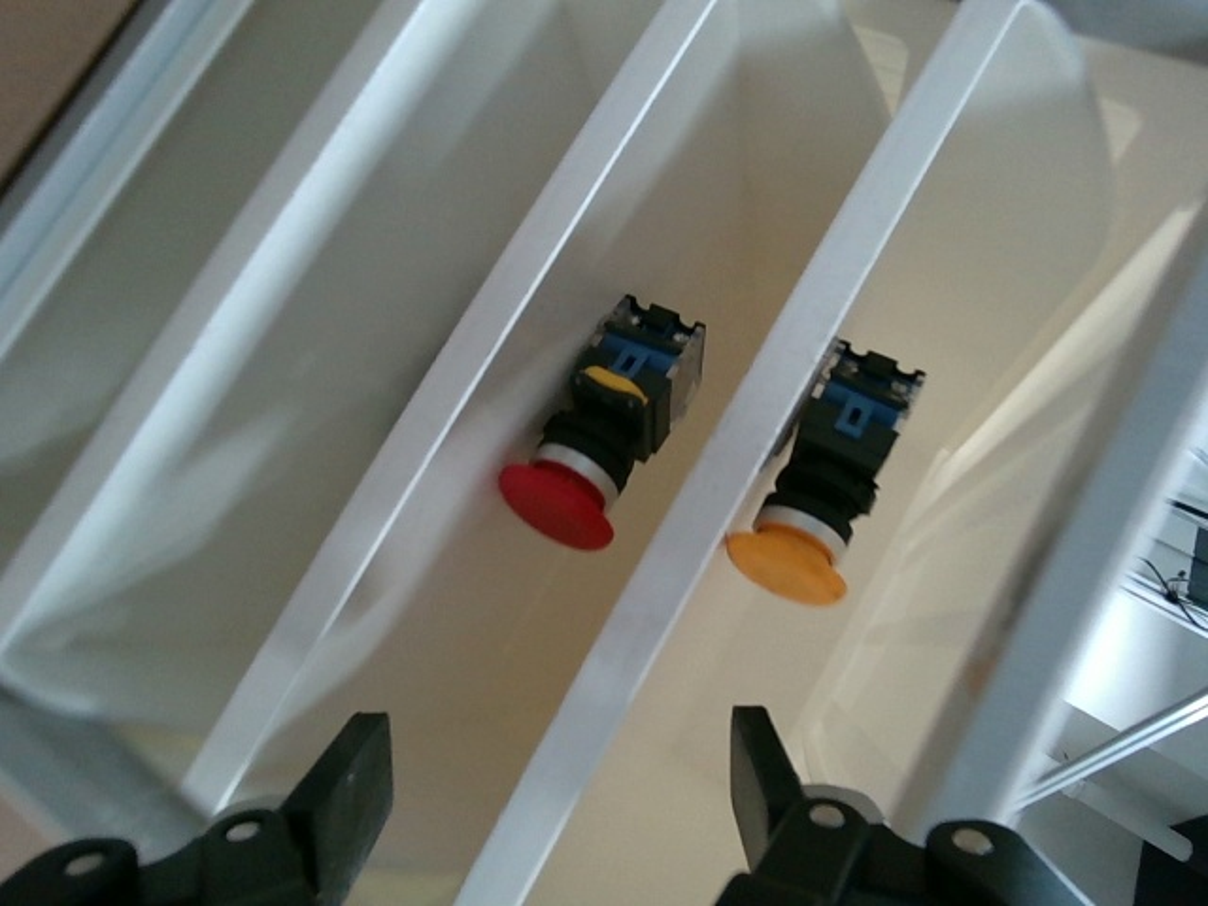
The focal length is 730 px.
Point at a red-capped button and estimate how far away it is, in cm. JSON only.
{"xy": [548, 495], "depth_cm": 20.6}
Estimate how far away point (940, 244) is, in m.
0.249
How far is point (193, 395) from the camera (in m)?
0.183
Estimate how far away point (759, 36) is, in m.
0.200
